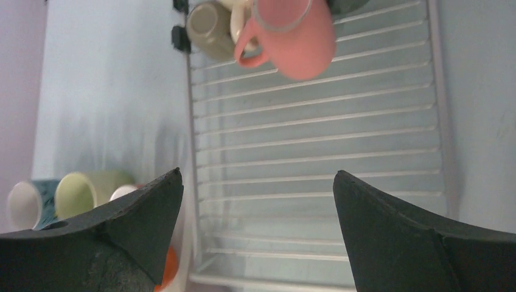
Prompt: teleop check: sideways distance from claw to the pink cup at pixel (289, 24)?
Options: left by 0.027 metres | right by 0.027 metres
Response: right by 0.027 metres

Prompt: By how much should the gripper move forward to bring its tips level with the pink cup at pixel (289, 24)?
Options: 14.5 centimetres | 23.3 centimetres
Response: 14.5 centimetres

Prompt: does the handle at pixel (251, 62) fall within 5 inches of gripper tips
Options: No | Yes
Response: No

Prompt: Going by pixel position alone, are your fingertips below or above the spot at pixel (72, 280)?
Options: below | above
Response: above

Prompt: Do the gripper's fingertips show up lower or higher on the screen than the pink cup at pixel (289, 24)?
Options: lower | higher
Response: lower

